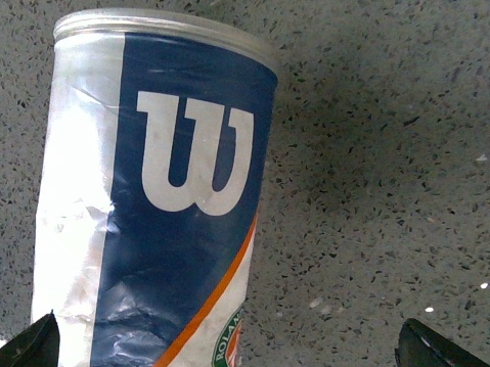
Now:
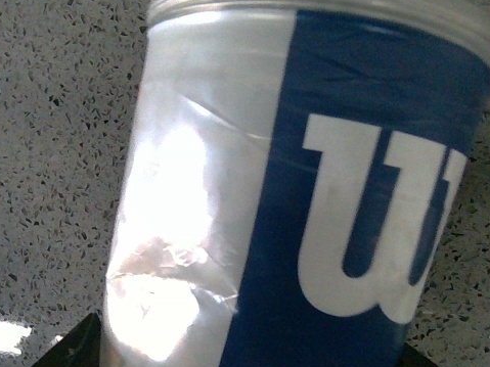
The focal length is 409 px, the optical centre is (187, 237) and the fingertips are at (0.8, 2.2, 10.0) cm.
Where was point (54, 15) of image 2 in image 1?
[20, 38]
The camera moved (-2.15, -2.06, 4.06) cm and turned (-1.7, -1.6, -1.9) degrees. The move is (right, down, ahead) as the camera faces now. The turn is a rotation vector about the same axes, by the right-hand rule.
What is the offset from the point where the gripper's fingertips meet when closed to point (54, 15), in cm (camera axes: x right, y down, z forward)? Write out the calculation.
Match in image 1: (20, 38)
Lens distortion: small, but the point shifts too little to triangulate reliably
Depth ≈ 14.8 cm
Right of the camera = (x - centre x) · depth / focal length = (54 - 187) · 14.8 / 409 = -4.8 cm
Down from the camera = (y - centre y) · depth / focal length = (15 - 237) · 14.8 / 409 = -8.0 cm
From the fingertips = (right, down, depth) - fingertips = (-4.8, -8.0, 14.8) - (0.8, 2.2, 10.0) = (-5.6, -10.2, 4.8) cm
If I closed now, would that point be between the fingertips? no
